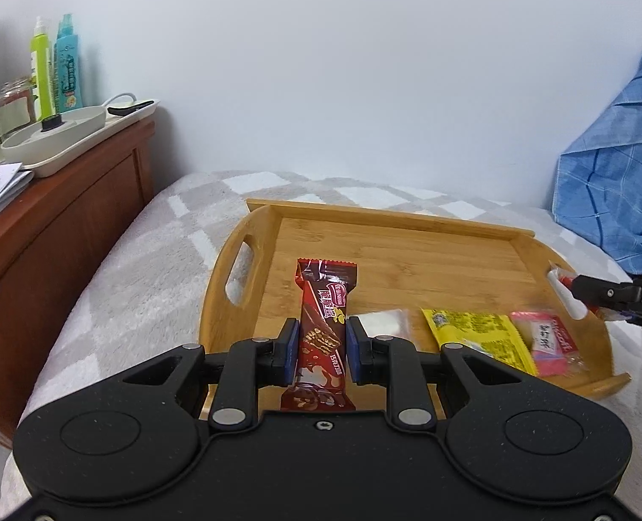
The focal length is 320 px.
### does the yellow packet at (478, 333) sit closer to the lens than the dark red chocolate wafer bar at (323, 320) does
no

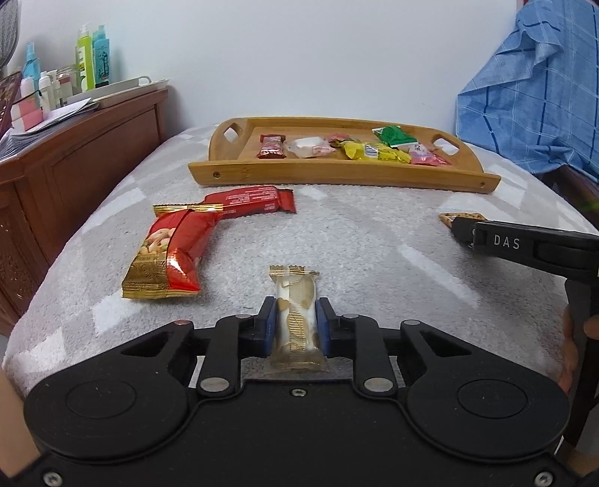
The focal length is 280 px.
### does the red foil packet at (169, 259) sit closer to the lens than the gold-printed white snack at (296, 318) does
no

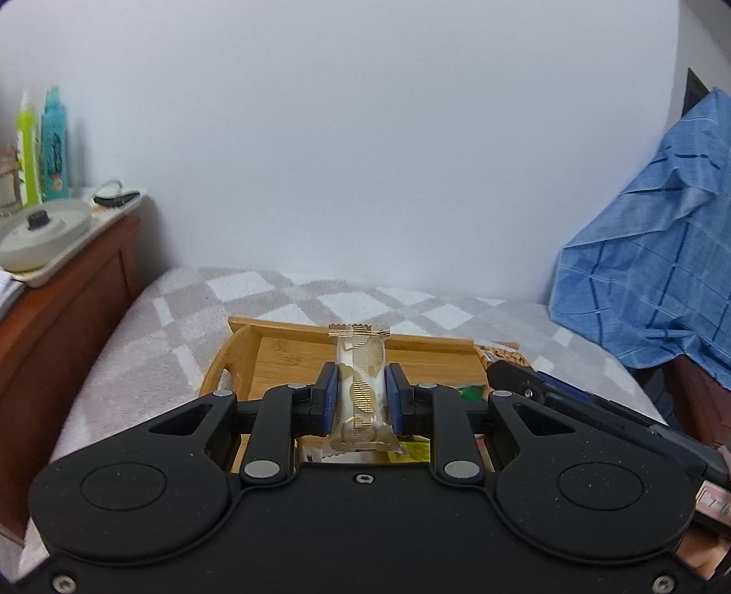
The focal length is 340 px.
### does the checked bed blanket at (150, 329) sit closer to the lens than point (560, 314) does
yes

